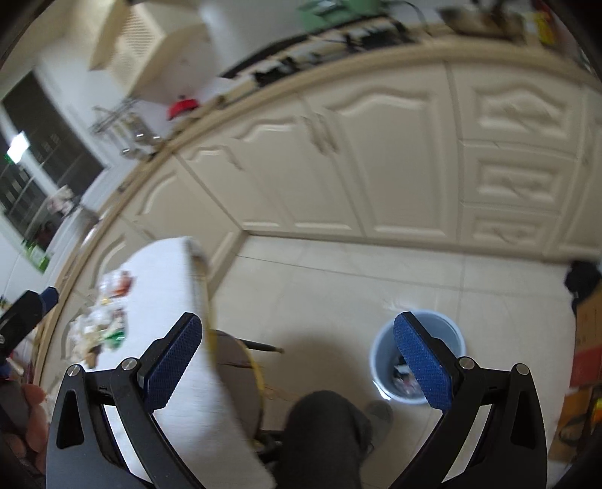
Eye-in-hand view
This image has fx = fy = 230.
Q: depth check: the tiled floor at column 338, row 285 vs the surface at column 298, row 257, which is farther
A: The surface at column 298, row 257
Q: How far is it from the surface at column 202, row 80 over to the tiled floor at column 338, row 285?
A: About 60.1 inches
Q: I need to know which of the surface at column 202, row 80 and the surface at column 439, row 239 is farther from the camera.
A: The surface at column 202, row 80
